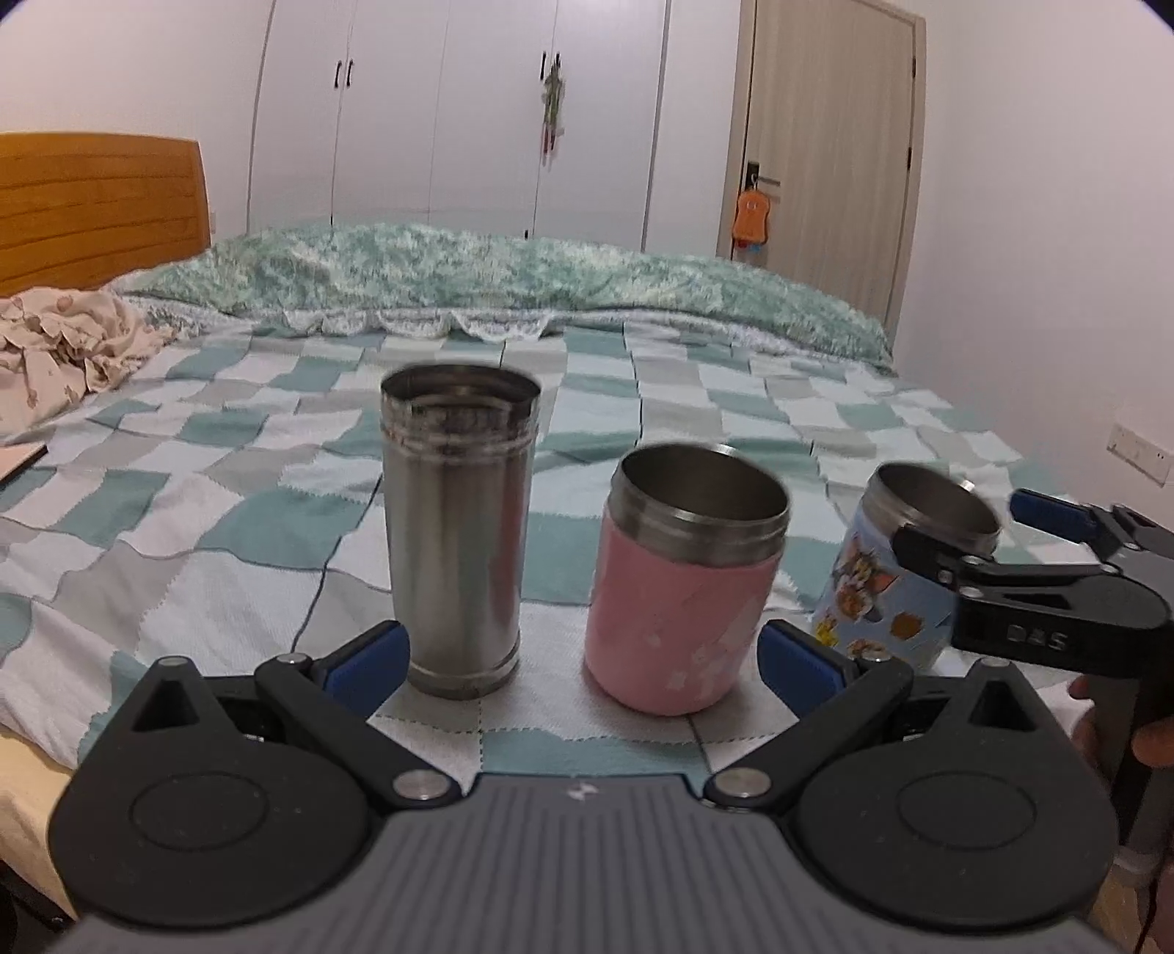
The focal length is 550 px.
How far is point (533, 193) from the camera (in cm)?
192.9
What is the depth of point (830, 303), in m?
1.127
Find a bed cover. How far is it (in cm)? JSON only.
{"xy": [734, 412], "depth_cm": 69.0}
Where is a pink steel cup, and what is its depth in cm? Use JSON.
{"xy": [687, 580], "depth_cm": 20.6}
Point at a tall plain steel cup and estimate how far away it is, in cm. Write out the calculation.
Location: (459, 533)
Endpoints: (384, 525), (525, 537)
Size in the image = √((525 - 384)² + (537 - 525)²) = 142 px
True size ≈ 5.9 cm
Distance from the camera = focal length × true size / size in the image = 550 × 5.9 / 142 = 22.9 cm
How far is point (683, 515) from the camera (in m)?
0.201
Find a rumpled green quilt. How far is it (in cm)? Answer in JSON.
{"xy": [514, 276], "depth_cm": 101.3}
